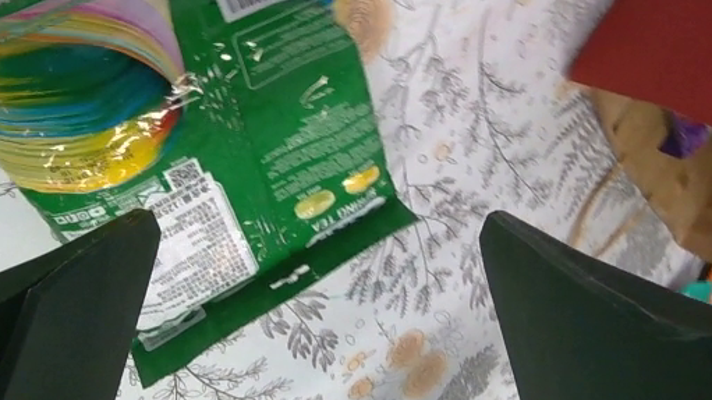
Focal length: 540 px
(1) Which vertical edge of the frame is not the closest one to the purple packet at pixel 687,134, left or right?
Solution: left
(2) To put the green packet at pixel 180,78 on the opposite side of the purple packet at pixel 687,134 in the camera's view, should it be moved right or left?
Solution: right
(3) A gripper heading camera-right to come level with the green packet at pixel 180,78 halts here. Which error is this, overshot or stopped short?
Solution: overshot
